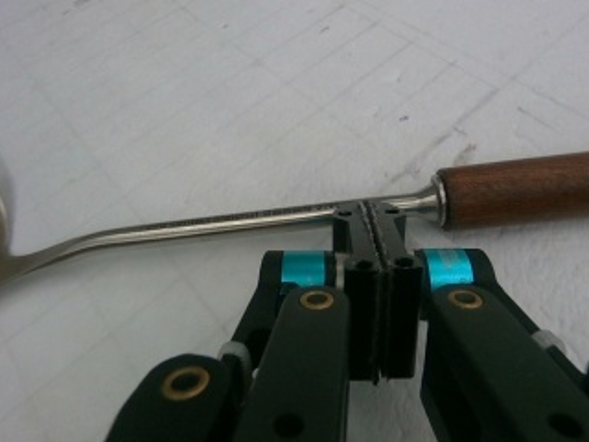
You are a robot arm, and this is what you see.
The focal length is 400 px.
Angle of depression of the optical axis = 58 degrees
